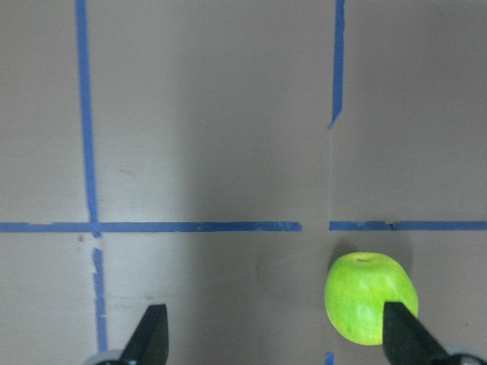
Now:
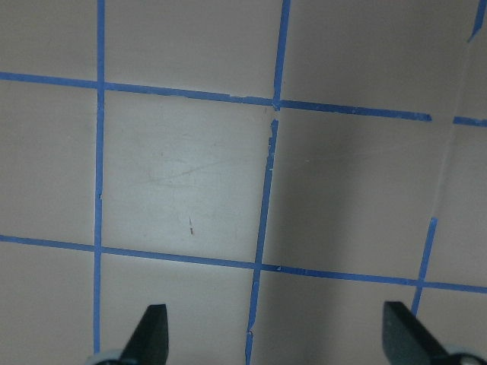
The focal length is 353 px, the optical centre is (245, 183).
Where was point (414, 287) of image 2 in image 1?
out of view
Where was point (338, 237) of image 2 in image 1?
out of view
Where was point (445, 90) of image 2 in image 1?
[312, 190]
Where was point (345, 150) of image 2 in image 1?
[197, 279]
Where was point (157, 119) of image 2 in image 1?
out of view
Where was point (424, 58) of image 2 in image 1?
[279, 154]
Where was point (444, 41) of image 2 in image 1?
[300, 131]
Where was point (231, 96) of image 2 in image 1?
[31, 224]
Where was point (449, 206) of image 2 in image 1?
hidden
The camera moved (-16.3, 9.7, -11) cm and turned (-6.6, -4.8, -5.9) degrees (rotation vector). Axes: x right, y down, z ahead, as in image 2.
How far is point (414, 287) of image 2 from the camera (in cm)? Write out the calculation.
Match in image 1: out of view, so can't triangulate
Estimated depth ≈ 52.2 cm
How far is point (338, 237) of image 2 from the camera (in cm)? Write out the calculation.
Match in image 1: out of view, so can't triangulate
Estimated depth ≈ 51.0 cm
